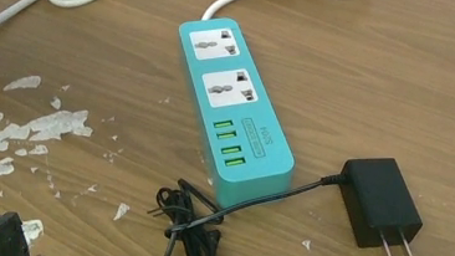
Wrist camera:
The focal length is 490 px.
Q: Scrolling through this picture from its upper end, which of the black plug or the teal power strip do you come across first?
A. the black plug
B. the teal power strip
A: B.
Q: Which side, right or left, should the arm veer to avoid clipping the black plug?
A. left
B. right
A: A.
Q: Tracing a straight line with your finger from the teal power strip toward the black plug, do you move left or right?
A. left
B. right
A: B.
